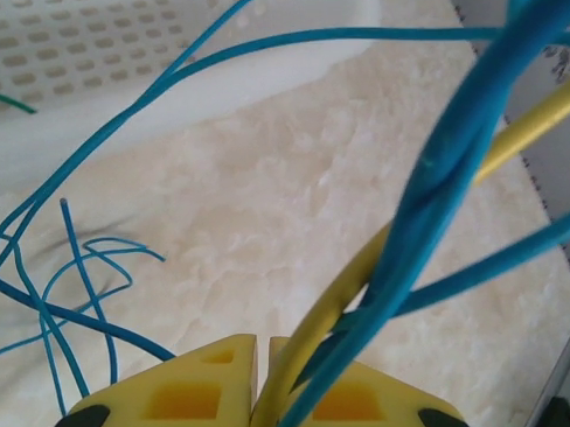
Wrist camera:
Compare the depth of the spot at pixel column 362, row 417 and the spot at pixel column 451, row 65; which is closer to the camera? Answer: spot at pixel column 362, row 417
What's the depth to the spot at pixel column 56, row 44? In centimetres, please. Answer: 22.2
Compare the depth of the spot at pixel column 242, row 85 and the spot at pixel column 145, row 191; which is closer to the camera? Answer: spot at pixel column 242, row 85
